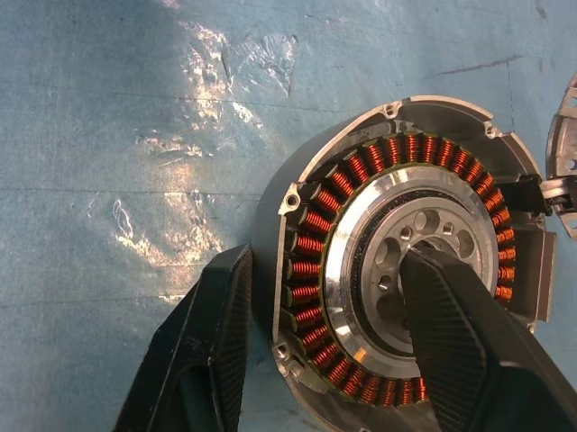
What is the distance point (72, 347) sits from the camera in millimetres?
95

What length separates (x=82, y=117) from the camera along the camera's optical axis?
10.7cm

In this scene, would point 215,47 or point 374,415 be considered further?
point 215,47

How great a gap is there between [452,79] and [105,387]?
0.611 ft

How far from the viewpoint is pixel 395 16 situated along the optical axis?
164 mm

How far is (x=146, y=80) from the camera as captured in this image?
11.7cm

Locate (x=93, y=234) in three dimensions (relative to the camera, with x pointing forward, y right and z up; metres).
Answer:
(0.102, -0.055, -0.004)

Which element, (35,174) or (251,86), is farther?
(251,86)

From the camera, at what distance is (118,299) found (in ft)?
0.330

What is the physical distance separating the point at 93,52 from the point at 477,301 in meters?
0.129

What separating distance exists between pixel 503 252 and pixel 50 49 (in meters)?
0.157

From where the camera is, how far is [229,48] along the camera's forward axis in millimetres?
130

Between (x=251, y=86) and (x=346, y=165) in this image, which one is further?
(x=251, y=86)

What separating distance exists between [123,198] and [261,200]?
0.140 feet

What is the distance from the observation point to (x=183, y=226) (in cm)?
11.1

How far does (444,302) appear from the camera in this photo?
2.92 inches

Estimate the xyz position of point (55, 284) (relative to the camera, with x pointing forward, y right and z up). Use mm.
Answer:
(97, -63, -18)

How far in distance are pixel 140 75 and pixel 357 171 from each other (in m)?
0.078

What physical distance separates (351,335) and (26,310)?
88 millimetres

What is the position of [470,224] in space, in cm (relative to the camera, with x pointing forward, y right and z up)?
(10.5, 5.6, -0.2)

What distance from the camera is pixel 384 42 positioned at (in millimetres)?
158
